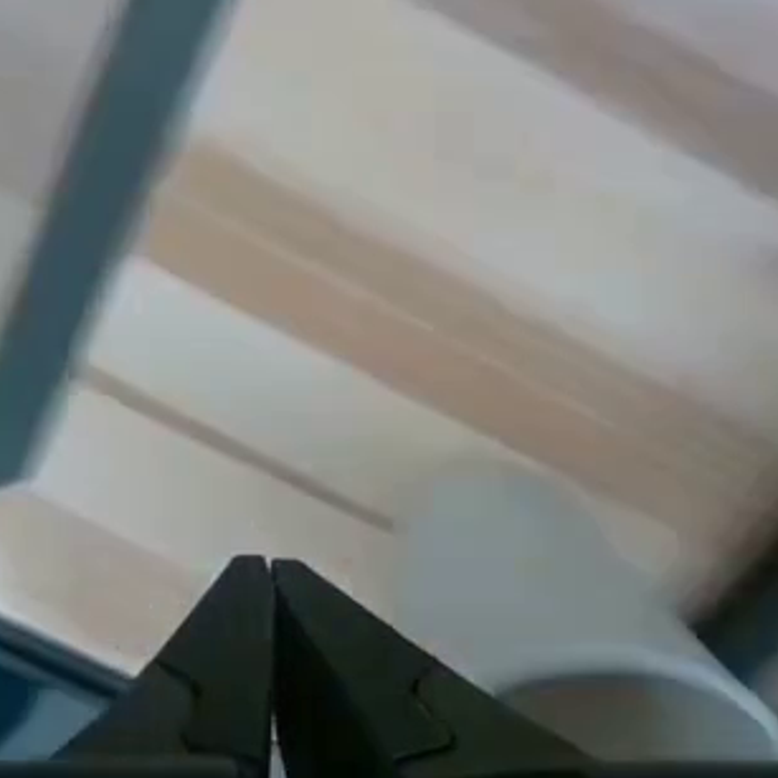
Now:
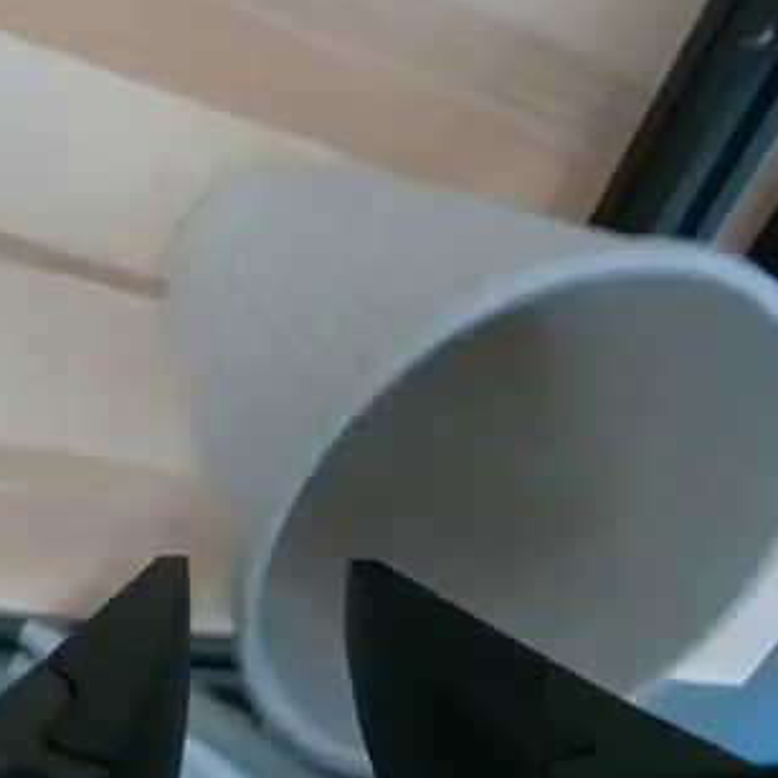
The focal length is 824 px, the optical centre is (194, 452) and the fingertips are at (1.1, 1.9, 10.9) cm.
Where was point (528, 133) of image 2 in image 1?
[703, 480]
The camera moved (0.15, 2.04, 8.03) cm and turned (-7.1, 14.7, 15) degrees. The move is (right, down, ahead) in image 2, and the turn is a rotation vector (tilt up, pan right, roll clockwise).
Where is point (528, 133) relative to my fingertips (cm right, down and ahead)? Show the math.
In image 1: (703, 480)
Lens distortion: small
Corrected for the turn = (703, 480) rotated by (7.1, -14.7, -15) degrees = (431, 287)
Shift in y = 287 − 133 = 154 px
Pixels from centre = 287 − 452 = -165 px
Depth = (focal length × move down − pixels from centre × move ahead) ÷ shift = (824 × 2.04 − (-165) × 8.03) ÷ 154 = (1680.96 − (-1324.95)) ÷ 154 = 3005.91 ÷ 154 = 19.5 cm
Right of the camera = (x − centre x) × depth ÷ focal length = (528 − 194) × 19.5 ÷ 824 = 7.9 cm
Down from the camera = (y − centre y) × depth ÷ focal length = (133 − 452) × 19.5 ÷ 824 = -7.5 cm
Offset = (right, down, depth) − fingertips = (7.9, -7.5, 19.5) − (1.1, 1.9, 10.9) = (6.8, -9.4, 8.6) cm
Would the fingertips close on that exact spot? no
